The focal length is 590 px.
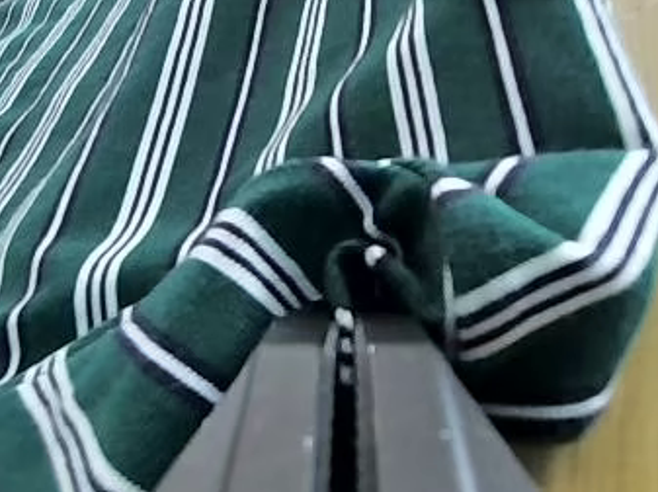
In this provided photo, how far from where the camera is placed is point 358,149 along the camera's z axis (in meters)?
0.118

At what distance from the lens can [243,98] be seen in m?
0.169

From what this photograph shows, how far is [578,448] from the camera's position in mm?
95

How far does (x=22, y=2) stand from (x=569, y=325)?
1.111 feet

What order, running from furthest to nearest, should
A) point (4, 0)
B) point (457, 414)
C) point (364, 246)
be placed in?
point (4, 0)
point (364, 246)
point (457, 414)

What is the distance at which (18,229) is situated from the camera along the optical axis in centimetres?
17.8

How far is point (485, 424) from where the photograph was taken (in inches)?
2.64

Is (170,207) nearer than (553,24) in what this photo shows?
No

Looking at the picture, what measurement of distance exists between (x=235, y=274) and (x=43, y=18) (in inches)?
10.15

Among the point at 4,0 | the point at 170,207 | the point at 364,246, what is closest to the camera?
the point at 364,246

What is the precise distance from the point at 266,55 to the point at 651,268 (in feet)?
0.433

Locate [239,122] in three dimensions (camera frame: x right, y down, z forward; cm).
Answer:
(-2.5, -3.4, 16.3)

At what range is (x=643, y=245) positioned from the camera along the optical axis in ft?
0.257

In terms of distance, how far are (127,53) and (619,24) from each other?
160mm

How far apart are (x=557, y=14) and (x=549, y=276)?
0.050m

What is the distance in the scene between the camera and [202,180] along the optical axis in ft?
0.504

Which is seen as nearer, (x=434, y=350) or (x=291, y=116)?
(x=434, y=350)

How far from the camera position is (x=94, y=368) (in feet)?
0.331

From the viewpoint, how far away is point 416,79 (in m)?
0.113

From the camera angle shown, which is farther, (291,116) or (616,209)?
(291,116)

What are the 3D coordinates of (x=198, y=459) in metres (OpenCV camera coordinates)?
(-0.014, 0.023, 0.063)

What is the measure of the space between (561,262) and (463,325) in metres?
0.016

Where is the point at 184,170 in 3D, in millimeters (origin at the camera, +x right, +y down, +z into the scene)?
(-39, -20, 159)
